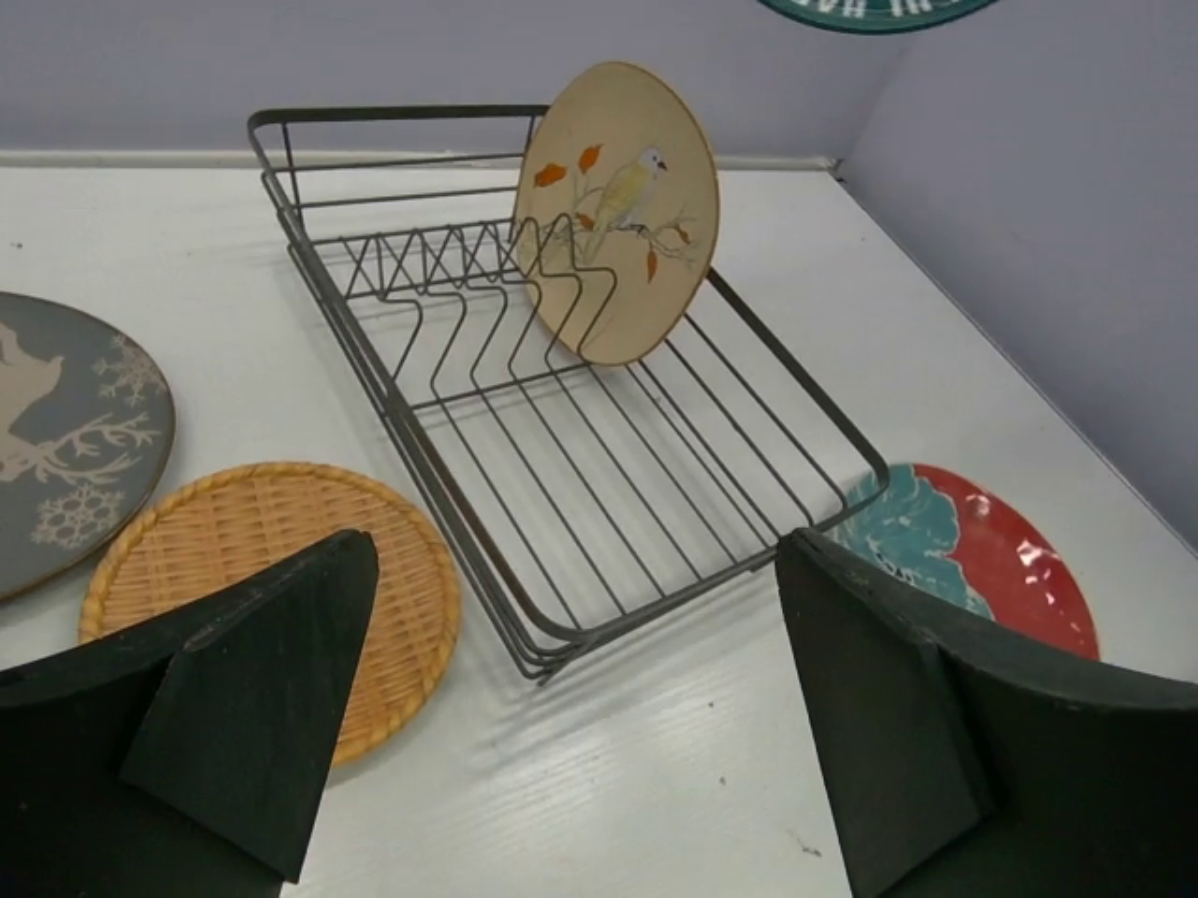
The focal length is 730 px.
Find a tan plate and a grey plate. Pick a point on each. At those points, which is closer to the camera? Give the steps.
Tan plate: at (618, 159), depth: about 49.8 cm
Grey plate: at (85, 397), depth: about 41.5 cm
Comparison: 41.5 < 49.8
Closer to the camera: grey plate
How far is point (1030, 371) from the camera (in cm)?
82.4
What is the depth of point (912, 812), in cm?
8.7
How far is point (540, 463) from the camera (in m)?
0.498
